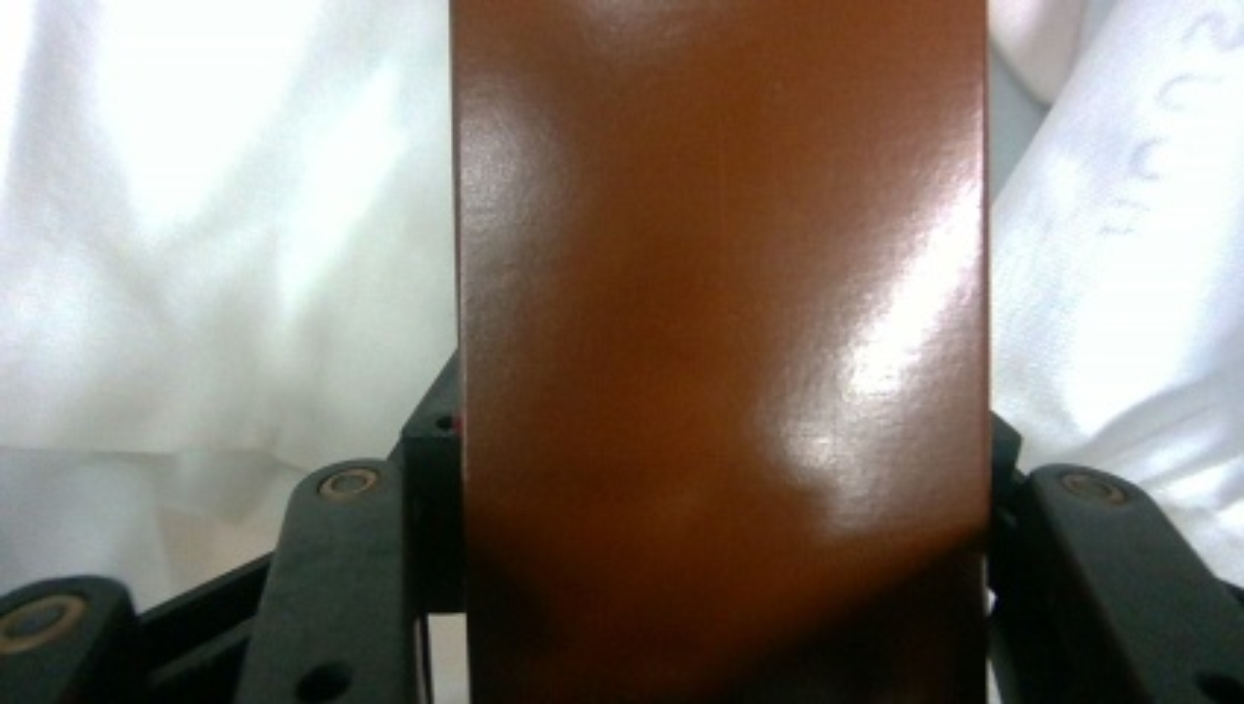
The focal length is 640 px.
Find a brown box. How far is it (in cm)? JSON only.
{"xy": [720, 353], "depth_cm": 6.9}
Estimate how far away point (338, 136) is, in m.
0.157
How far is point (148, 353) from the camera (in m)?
0.141
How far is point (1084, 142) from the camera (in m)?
0.131
